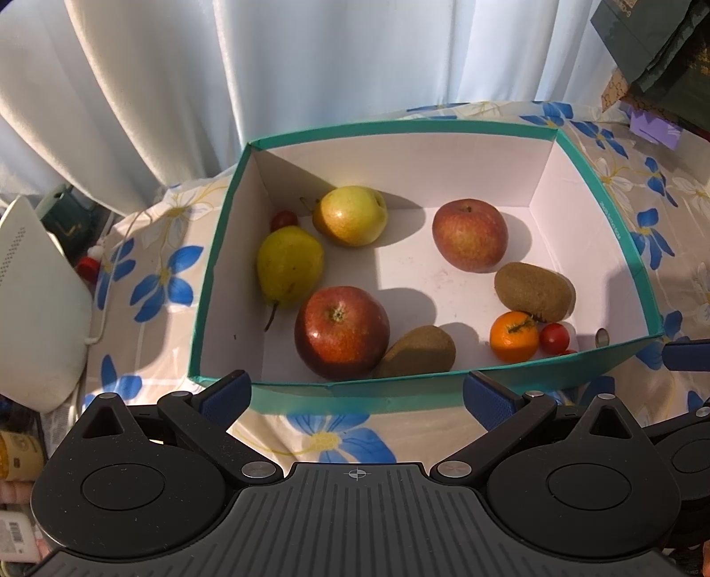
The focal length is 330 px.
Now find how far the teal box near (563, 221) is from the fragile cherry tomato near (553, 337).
About 11.2 centimetres.
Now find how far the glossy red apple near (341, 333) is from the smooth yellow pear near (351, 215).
About 10.6 centimetres.
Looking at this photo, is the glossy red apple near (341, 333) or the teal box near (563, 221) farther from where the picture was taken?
The teal box.
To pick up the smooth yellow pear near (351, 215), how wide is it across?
About 6.1 centimetres.
